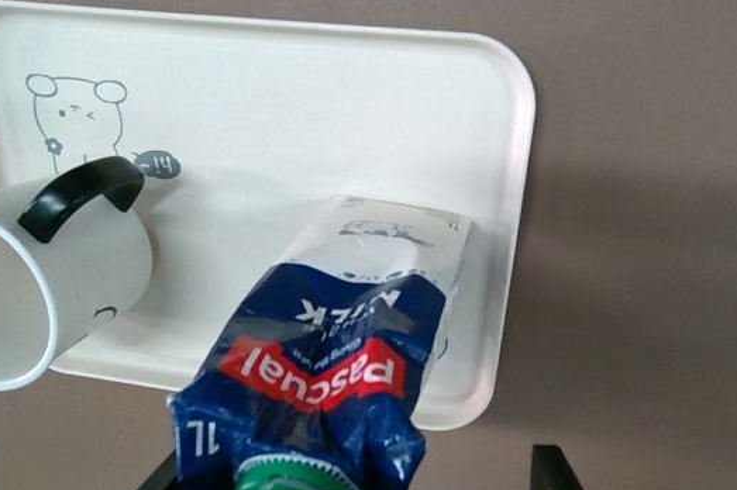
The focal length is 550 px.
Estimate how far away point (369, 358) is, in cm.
13.4
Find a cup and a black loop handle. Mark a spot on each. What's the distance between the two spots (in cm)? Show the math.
Cup: pixel (52, 254), depth ≈ 24.3 cm
Black loop handle: pixel (109, 176), depth ≈ 25.8 cm
Offset across the image ≈ 4.1 cm
Depth offset = 25.8 - 24.3 = 1.5 cm
Distance = sqrt(offset across the image^2 + depth offset^2) = sqrt(4.1^2 + 1.5^2) = 4.4 cm
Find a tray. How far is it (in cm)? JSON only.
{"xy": [250, 120], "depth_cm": 28.7}
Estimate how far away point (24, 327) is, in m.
0.295
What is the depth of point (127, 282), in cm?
29.7
